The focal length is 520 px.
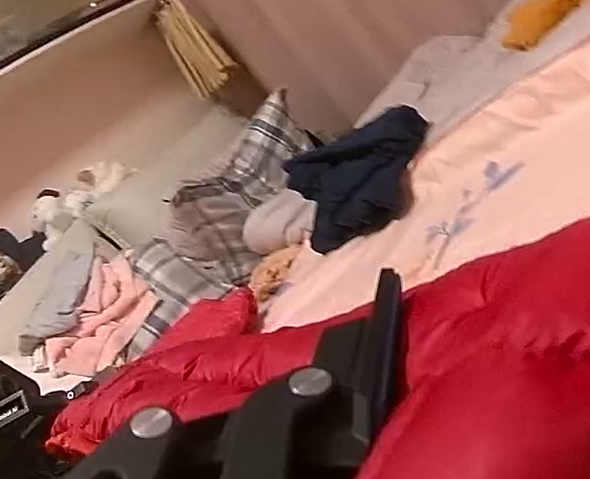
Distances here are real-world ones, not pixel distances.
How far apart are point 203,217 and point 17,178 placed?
850mm

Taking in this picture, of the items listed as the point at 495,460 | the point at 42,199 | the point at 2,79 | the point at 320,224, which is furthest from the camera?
the point at 42,199

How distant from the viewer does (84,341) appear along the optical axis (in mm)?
1130

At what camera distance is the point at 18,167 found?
1688 millimetres

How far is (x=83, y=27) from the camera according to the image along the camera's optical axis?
1682 mm

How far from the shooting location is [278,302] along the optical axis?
1.053 meters

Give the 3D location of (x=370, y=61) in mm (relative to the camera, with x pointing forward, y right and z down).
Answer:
(1675, 247, -601)

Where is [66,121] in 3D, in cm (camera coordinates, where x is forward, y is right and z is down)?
(181.7, -89.5, -39.7)

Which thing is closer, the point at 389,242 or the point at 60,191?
the point at 389,242

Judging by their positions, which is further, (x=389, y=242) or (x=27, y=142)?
(x=27, y=142)

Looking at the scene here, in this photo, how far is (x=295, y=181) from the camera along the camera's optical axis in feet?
3.554

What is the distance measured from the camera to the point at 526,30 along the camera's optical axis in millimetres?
908

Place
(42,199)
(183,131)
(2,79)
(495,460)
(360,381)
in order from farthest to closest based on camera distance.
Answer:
(183,131) → (42,199) → (2,79) → (360,381) → (495,460)

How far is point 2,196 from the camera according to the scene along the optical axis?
5.354ft

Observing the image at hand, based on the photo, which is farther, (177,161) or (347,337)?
(177,161)

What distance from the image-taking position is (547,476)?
0.054 m

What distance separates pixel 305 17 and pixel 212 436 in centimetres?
179.3

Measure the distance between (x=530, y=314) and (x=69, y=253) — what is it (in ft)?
4.804

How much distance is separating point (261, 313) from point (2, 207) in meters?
1.124

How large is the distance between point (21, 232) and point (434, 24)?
155.4cm

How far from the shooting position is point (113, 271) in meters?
1.266

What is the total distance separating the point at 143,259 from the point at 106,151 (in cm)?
72.2

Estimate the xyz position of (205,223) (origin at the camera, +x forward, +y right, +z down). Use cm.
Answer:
(135.5, -23.6, -3.6)
